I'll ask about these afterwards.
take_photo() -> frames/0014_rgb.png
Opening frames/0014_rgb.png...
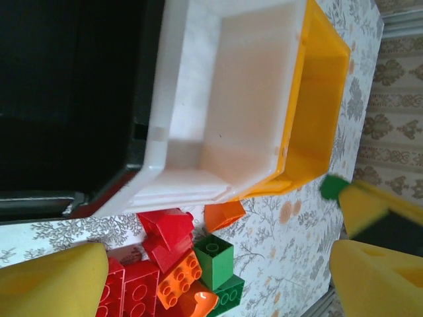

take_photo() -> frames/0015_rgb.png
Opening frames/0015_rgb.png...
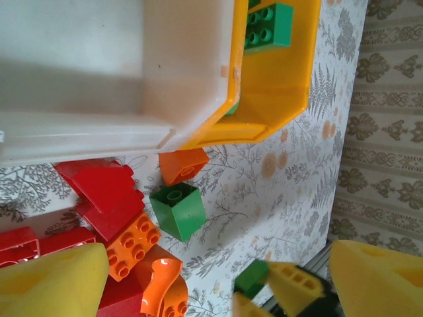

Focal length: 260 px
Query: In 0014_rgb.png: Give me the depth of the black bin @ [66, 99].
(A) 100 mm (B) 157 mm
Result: (B) 157 mm
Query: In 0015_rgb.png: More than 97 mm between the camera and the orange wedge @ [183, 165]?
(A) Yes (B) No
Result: (A) Yes
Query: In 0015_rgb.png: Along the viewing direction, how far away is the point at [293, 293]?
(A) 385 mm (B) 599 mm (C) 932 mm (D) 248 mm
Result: (D) 248 mm
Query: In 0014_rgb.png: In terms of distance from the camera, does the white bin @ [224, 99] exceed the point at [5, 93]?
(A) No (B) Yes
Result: (B) Yes
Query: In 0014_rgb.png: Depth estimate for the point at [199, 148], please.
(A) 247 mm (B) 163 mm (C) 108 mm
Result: (A) 247 mm
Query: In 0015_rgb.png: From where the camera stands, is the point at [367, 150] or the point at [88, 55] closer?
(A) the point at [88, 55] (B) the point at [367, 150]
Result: (A) the point at [88, 55]
